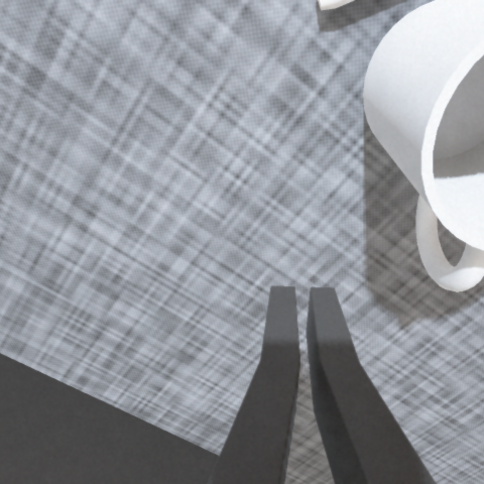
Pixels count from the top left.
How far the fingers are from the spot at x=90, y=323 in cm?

20.9 cm

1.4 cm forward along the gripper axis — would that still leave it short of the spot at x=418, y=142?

yes

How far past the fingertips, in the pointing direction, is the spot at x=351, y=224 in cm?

12.0 cm

